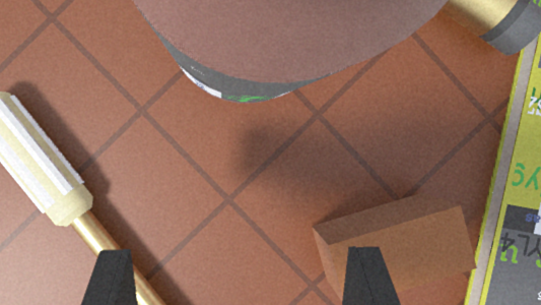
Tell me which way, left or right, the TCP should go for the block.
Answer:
right
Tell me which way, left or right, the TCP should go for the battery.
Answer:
right
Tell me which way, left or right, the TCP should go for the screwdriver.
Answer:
left
